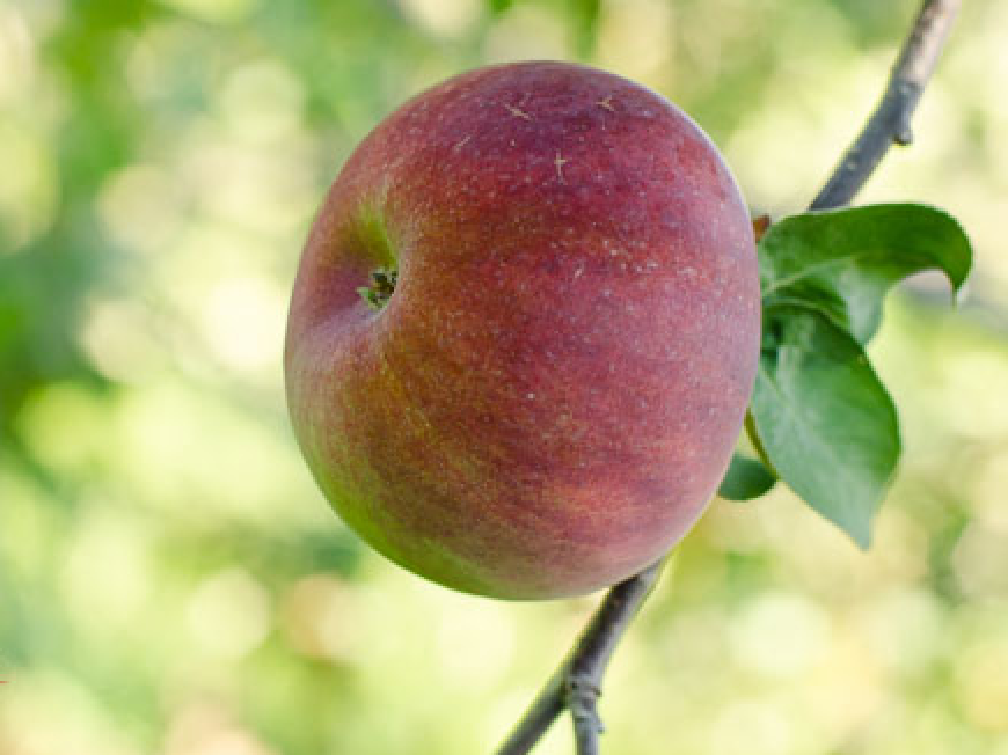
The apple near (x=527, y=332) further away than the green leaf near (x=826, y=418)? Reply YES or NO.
NO
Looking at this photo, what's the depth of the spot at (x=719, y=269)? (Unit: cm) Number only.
22.9
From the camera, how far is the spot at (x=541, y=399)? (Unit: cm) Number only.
21.9
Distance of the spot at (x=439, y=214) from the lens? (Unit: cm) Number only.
22.8
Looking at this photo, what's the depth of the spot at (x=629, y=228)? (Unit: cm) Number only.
22.3
